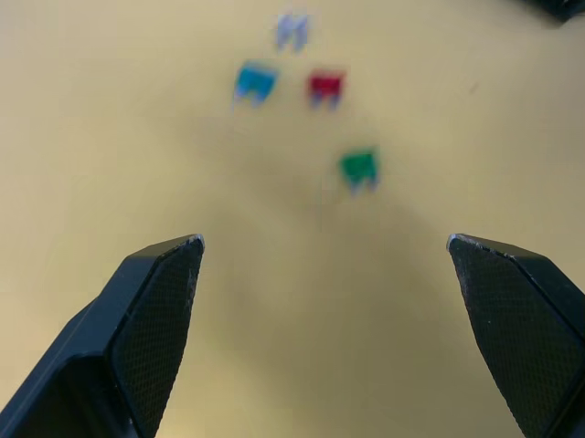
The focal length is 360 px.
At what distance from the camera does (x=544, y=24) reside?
0.21 meters

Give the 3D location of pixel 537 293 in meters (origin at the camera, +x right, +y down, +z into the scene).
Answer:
(0.046, 0.014, 0.067)

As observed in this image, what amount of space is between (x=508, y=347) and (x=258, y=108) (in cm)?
15.6

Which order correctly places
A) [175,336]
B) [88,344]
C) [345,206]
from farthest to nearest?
[345,206] > [175,336] > [88,344]

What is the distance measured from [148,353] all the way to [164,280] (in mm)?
14

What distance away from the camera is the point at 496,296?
0.260 feet

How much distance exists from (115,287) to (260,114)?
14.0 centimetres

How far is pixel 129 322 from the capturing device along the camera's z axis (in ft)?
0.20

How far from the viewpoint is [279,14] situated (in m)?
0.21

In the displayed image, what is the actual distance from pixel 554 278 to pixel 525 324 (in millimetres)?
11

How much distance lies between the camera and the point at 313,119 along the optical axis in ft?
0.62

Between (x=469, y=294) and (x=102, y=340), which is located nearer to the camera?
(x=102, y=340)

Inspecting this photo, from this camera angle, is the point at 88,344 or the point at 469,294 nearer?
the point at 88,344

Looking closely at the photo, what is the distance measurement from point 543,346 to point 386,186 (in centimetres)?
11.7

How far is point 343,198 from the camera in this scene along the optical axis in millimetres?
172

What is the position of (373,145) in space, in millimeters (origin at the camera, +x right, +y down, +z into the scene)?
(41, -36, 183)

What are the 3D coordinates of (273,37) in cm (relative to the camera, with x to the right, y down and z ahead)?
(-1.1, -10.1, 20.3)

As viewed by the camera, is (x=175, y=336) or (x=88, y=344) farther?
(x=175, y=336)

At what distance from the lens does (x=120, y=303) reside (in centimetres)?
6.3

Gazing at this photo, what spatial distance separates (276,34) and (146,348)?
18.8 cm

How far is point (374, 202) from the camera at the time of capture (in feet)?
0.56

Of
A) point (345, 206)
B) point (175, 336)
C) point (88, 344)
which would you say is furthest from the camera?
point (345, 206)

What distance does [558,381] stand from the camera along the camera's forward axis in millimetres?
61
